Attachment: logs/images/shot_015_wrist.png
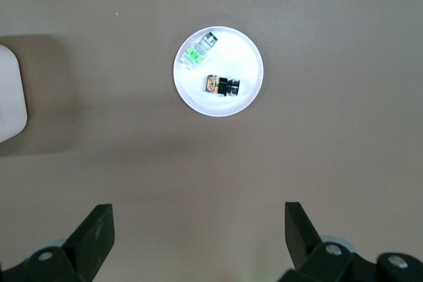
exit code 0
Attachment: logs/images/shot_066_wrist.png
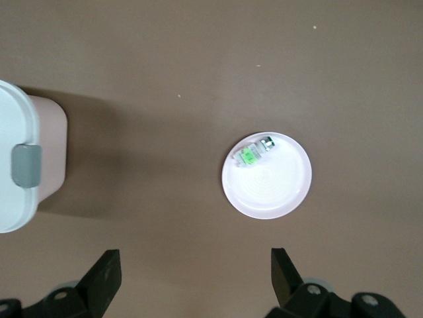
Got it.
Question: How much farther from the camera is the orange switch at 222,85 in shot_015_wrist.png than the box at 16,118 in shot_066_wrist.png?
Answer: 221 mm

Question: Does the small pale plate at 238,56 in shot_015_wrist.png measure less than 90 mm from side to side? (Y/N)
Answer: N

